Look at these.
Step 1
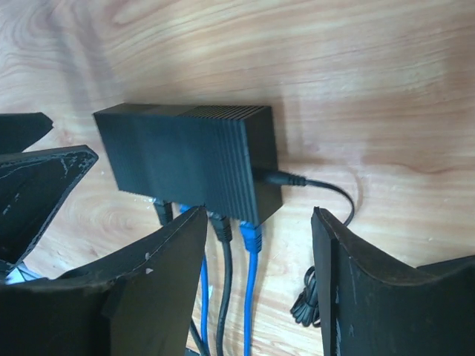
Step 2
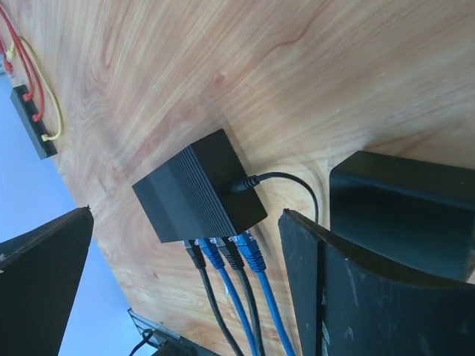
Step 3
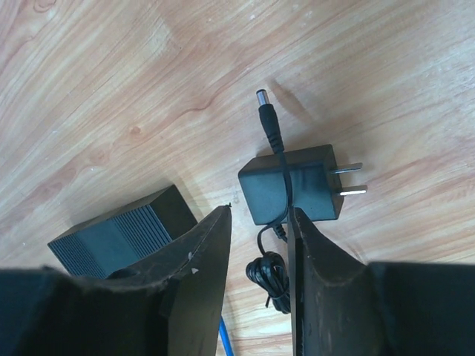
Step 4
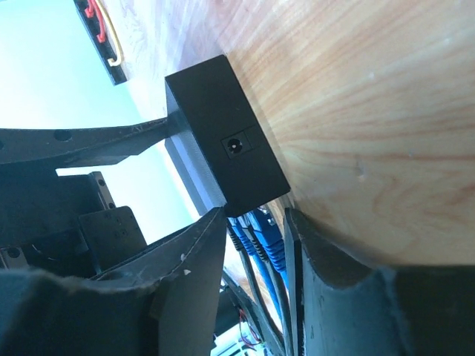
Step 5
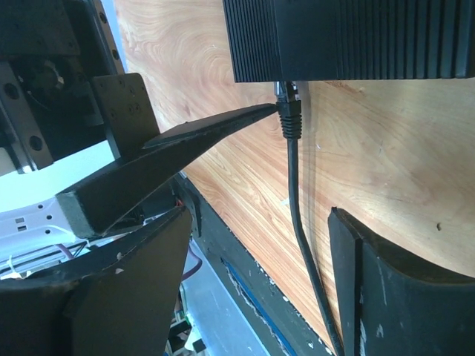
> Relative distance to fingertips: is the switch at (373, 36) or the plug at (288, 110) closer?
plug
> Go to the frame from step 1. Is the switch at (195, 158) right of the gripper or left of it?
left
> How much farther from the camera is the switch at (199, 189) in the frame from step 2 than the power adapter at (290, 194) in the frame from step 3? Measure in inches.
2.0
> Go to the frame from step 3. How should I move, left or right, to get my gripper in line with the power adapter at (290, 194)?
right
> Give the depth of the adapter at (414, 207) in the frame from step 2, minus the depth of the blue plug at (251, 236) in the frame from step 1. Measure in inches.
-4.3
